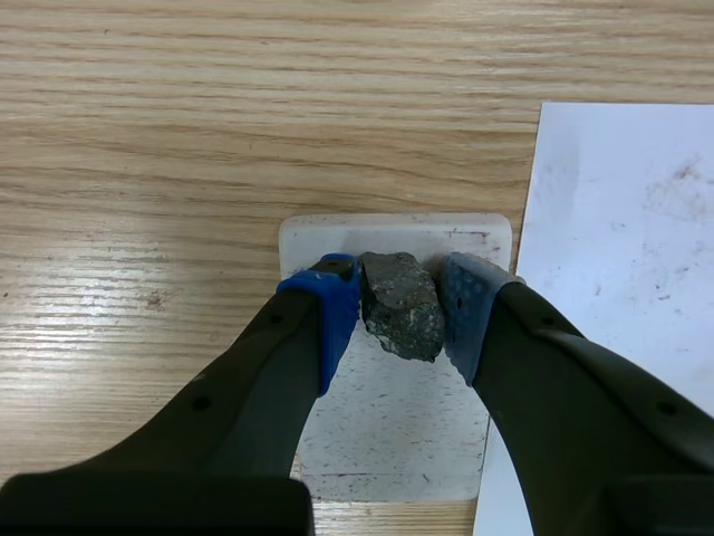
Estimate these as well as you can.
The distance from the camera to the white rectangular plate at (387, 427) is 137 mm.
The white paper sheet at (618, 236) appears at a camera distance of 125 mm.
